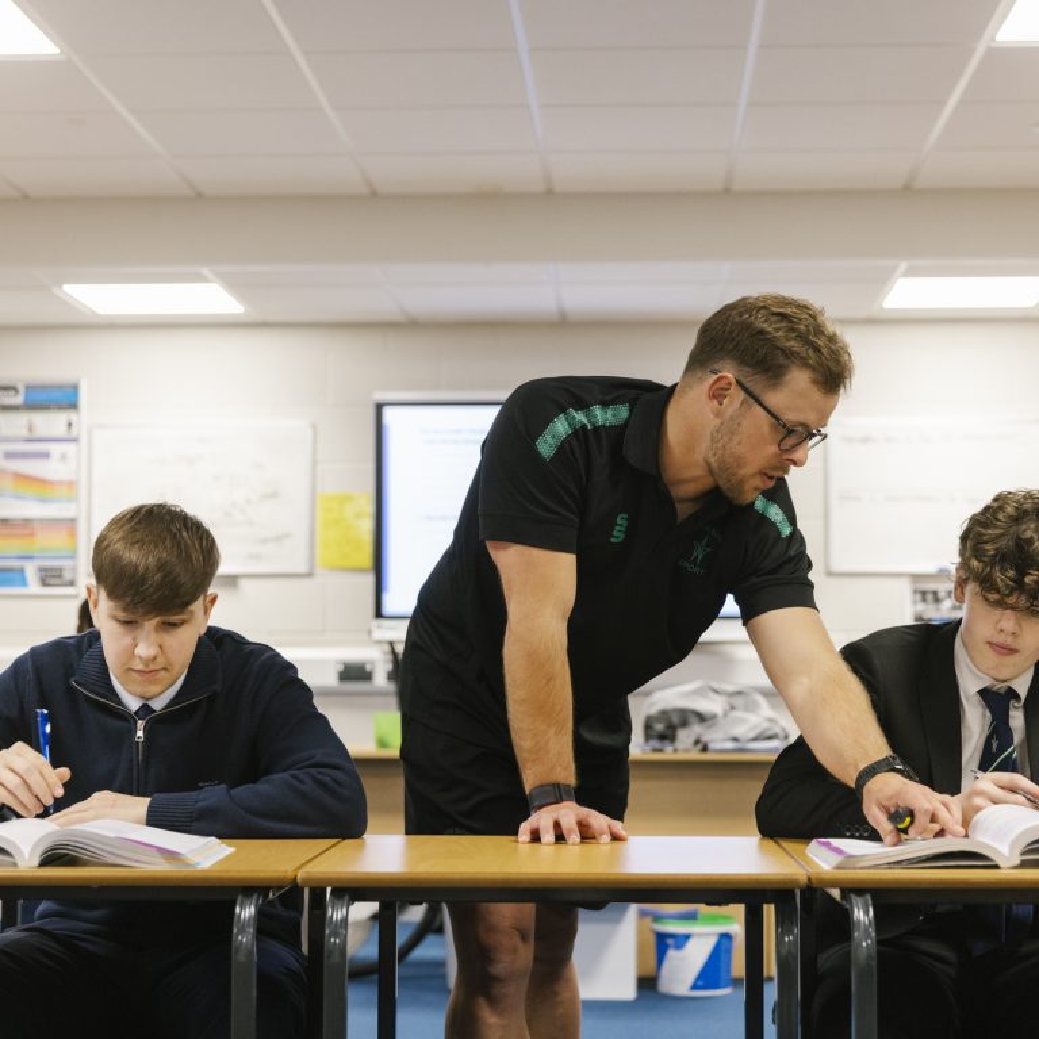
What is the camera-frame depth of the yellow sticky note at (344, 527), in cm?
503.1
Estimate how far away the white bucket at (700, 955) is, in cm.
384.0
